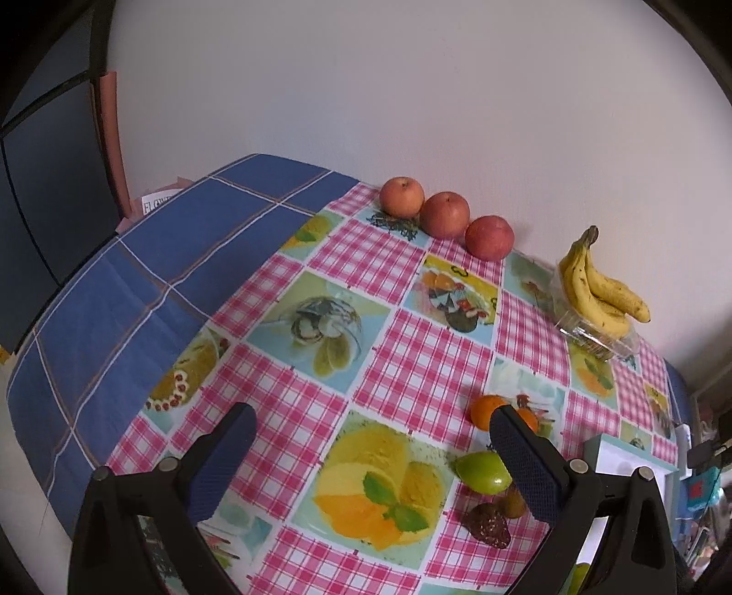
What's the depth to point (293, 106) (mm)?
423 mm

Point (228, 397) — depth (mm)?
223 mm

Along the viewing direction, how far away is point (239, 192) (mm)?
411 mm

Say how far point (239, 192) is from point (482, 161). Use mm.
414 mm

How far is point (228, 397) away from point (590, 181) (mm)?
572 mm

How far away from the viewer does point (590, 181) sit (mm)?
307 mm

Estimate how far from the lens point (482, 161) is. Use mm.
379 mm

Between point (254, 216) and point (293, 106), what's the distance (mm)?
276 mm

